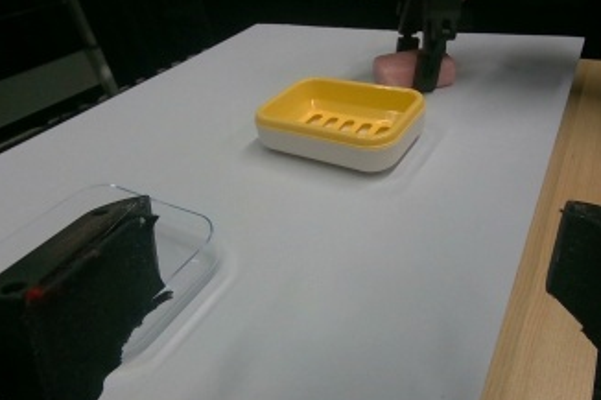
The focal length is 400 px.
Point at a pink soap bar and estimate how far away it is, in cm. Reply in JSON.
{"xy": [395, 65], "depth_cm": 41.2}
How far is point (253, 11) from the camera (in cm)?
142.9
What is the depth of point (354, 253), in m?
0.253
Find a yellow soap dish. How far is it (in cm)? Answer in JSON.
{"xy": [336, 135], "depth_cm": 30.3}
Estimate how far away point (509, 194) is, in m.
0.279
